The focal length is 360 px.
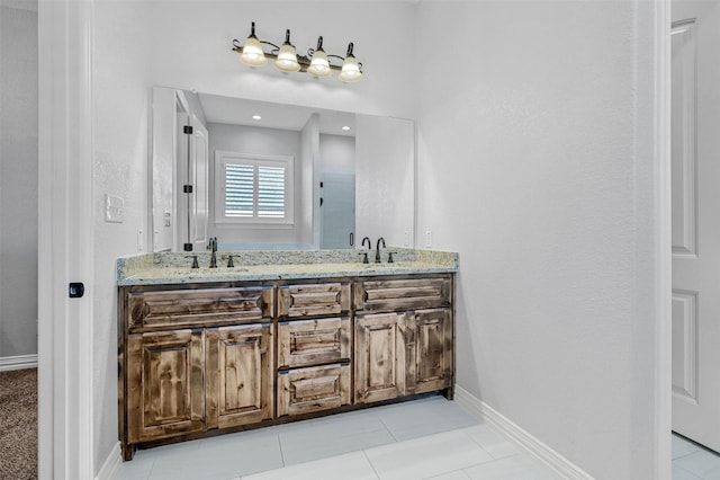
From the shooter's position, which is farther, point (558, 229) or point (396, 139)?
point (396, 139)

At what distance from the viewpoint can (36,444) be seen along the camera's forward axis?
1801 mm

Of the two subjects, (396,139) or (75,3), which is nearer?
(75,3)

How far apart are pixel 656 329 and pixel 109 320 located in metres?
2.20

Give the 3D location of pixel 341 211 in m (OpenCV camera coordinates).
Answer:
(-0.14, -0.21, 2.66)

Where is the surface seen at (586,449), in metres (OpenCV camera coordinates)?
(0.95, 0.88, 1.50)

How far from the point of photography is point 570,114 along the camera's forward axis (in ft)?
5.16

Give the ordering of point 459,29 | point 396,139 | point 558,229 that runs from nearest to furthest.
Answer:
point 558,229 < point 459,29 < point 396,139

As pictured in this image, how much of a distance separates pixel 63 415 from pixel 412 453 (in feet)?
4.91

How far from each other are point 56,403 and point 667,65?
2521 mm

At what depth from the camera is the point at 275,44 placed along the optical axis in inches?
95.8

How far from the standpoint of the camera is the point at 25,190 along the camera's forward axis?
9.27 ft

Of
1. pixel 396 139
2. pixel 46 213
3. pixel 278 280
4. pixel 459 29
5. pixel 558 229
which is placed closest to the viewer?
pixel 46 213

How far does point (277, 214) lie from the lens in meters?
2.51

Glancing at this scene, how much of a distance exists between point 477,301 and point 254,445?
148 centimetres

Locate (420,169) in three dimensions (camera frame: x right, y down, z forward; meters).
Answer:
(0.47, -0.55, 2.77)

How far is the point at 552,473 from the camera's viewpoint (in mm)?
1622

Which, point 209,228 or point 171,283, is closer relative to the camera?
point 171,283

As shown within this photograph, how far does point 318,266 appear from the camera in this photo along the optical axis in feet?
7.80

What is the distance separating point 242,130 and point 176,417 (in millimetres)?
1739

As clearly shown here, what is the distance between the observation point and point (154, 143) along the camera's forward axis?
2.15m

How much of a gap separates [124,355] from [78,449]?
429mm

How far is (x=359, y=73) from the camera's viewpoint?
252cm
